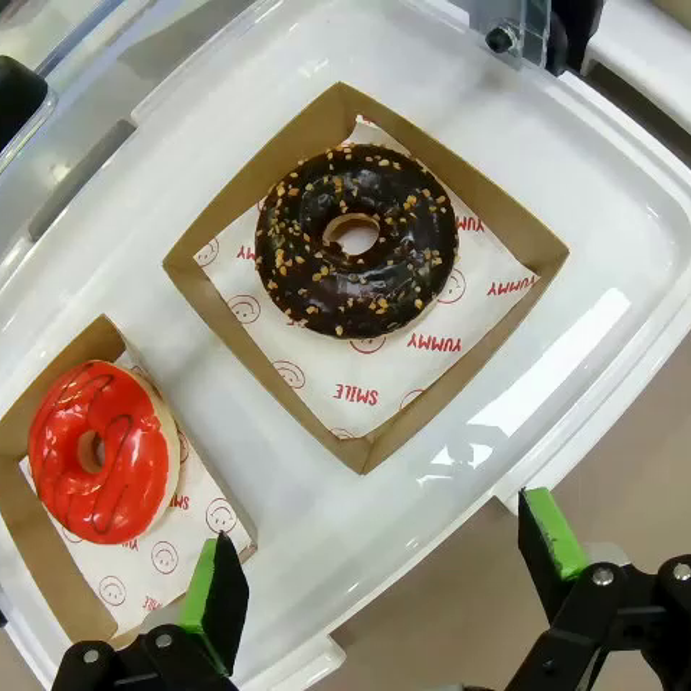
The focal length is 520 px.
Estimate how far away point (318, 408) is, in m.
0.248
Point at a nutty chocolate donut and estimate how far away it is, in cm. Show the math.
Position in the image: (339, 294)
Edges: (255, 241), (457, 241)
Span in the image = 457 - 255 = 202 px
Physical span ≈ 9.0 cm
Distance = focal length · physical span / span in the image = 520 · 9.0 / 202 = 23.2 cm
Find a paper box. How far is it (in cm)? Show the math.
Position in the image: (326, 123)
Edges: (245, 167), (475, 372)
Span in the image = √((475 - 245)² + (372 - 167)²) = 308 px
Physical span ≈ 14.7 cm
Distance = focal length · physical span / span in the image = 520 · 14.7 / 308 = 24.8 cm
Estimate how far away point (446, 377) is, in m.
0.232
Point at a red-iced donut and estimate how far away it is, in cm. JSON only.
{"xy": [98, 403], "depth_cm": 23.9}
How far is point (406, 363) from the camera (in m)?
0.242
